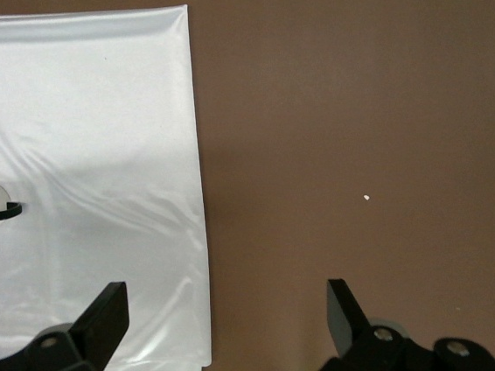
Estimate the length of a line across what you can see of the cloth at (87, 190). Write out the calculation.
Actual span: about 35.5 cm
Edge pixels: (8, 192), (200, 188)
Span in the image = sqrt((200 - 8)^2 + (192 - 188)^2) = 192 px
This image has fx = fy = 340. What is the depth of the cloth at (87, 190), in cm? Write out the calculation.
Depth = focal length * actual span / span in the image = 340 * 35.5 / 192 = 62.9 cm
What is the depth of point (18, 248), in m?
0.634
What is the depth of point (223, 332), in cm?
66.0
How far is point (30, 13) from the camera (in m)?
0.568
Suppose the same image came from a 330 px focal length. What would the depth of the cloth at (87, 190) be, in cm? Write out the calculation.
Depth = focal length * actual span / span in the image = 330 * 35.5 / 192 = 61.0 cm
